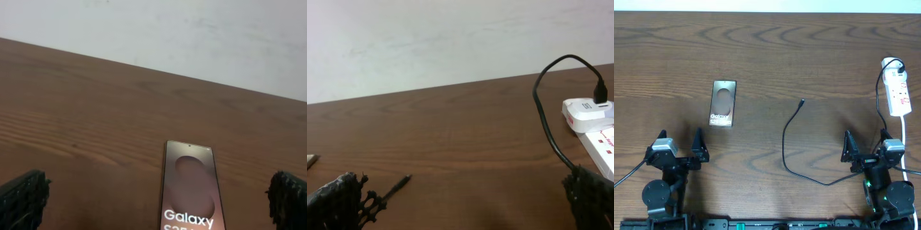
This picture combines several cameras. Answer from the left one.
The phone near <188, 186> lies at roughly 296 mm from the camera.
Relative to where the jaws point in the wrist view, the phone near <188, 186> is 155 mm down.
Seen from the wrist camera, the phone near <188, 186> is offset from the fingertips by 35 mm to the right.
